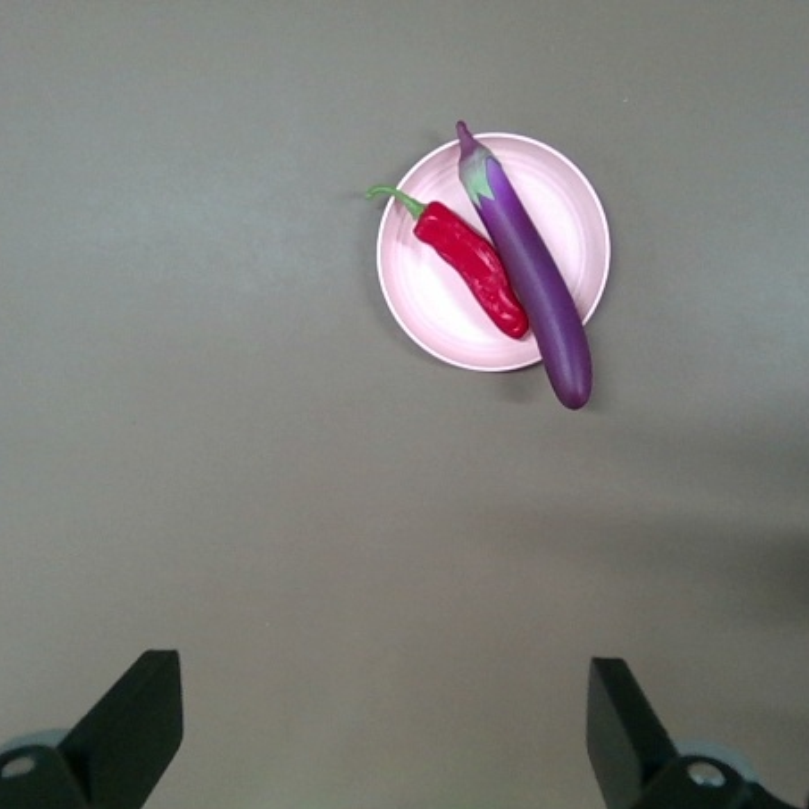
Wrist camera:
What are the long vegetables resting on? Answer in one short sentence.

The eggplant and the red pepper are on a pink plate.

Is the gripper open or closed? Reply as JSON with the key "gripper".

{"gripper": "open"}

What forward distance along the gripper's axis separates the fingertips from the purple eggplant at (529, 277)?

Roughly 40.8cm

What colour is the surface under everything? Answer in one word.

Grey

Along the gripper's own up/down axis, how far is the purple eggplant at (529, 277) from the gripper's pointing line?

15.5cm up

So is the purple eggplant at (529, 277) left of the fingers, or right of them?

Right

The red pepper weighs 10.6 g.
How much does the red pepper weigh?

10.6 g

